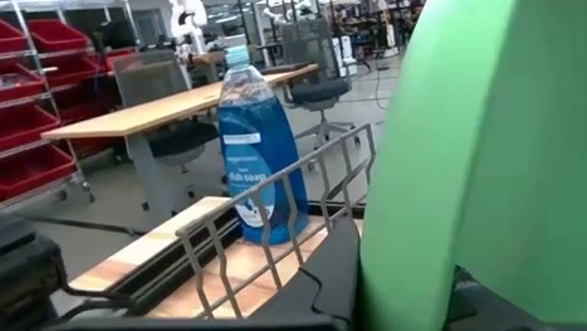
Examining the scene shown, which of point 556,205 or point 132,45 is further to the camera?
point 132,45

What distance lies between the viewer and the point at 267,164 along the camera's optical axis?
1.836 ft

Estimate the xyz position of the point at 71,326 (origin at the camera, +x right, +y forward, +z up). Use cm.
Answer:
(-1.9, 3.7, -1.4)

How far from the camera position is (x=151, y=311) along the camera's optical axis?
0.50 meters

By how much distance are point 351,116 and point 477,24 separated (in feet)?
13.68

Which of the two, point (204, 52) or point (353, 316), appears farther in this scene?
point (204, 52)

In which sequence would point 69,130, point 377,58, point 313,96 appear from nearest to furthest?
point 69,130 < point 313,96 < point 377,58

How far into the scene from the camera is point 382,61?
16.621ft

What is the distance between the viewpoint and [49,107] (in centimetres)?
342.7

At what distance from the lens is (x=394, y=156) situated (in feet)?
0.24

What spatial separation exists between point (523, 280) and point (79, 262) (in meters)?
2.62

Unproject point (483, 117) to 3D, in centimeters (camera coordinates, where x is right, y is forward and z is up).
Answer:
(3.1, 6.3, 0.8)

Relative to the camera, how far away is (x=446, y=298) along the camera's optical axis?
0.199ft

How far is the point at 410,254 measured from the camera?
66 mm

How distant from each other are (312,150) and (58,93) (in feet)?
7.38

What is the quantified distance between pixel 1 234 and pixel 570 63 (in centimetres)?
46.1

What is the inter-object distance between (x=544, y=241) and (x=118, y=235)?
274.8cm

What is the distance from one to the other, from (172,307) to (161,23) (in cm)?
477.6

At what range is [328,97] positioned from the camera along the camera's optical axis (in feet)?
11.34

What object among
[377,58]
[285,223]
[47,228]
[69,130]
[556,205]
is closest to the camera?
[556,205]

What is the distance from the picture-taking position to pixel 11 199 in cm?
301.7

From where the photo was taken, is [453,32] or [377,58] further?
[377,58]

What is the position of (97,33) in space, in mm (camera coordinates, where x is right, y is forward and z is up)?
(-1873, 4054, 1274)
